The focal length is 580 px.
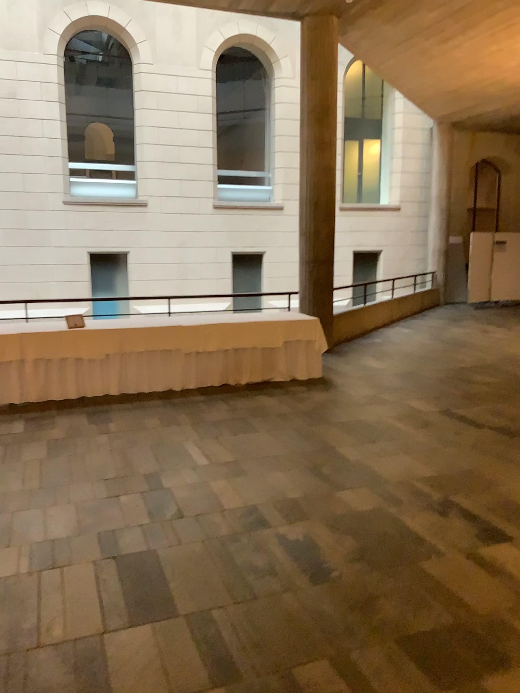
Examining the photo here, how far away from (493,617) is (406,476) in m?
1.57

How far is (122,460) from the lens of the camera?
14.1ft

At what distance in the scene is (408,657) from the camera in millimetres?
2230

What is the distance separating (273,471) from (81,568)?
5.32 feet

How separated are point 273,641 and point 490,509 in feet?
5.97

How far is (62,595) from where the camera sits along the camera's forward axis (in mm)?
2627

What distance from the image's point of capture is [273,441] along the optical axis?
4.78m

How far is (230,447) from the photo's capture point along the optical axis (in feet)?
15.2

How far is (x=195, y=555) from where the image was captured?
117 inches

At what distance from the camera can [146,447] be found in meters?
4.63

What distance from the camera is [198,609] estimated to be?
8.28ft

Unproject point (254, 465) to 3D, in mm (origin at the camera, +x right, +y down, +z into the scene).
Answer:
(-32, 929, 4234)

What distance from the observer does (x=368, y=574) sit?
2803 millimetres

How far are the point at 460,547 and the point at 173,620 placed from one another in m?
1.56

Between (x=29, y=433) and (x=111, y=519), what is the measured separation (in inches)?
76.3

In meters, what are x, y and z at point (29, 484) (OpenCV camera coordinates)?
(-1.53, 0.97, 3.85)

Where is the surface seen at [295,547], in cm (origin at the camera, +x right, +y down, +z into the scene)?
(19, 110, 306)
